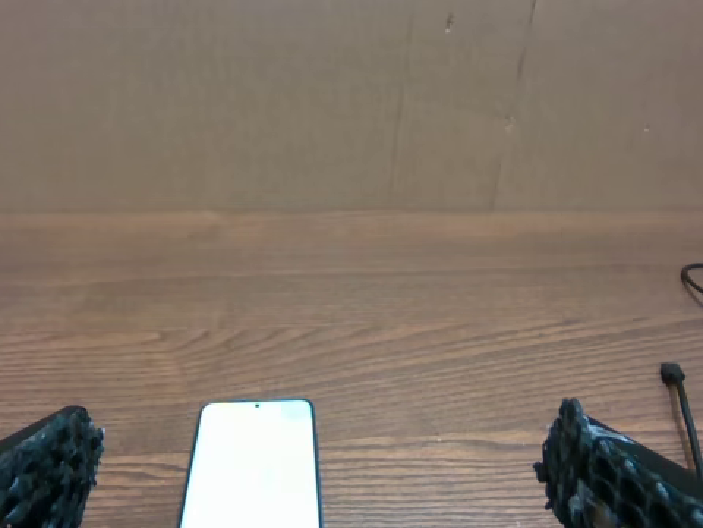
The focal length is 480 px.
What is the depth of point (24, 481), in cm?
7.4
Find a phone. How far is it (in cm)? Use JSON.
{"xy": [251, 490], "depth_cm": 26.3}
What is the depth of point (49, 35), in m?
0.505
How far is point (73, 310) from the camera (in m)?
0.418
